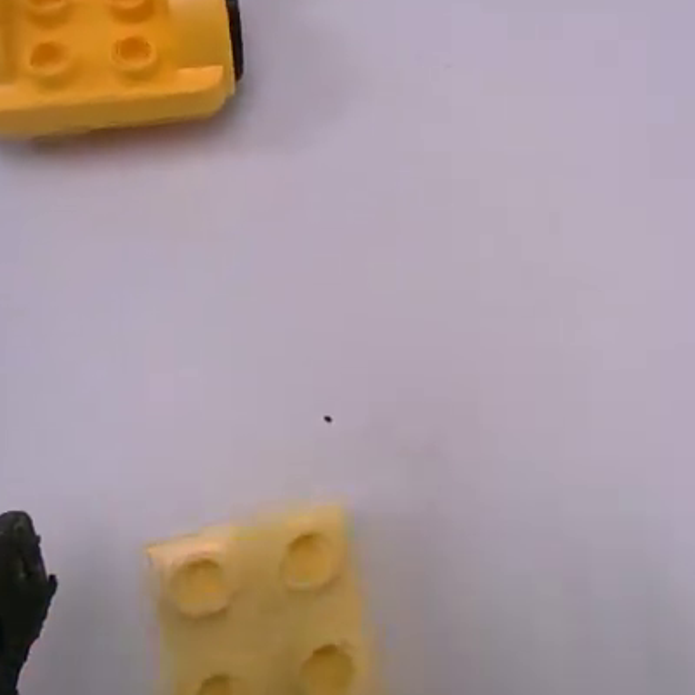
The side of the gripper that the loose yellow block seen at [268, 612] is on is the left.
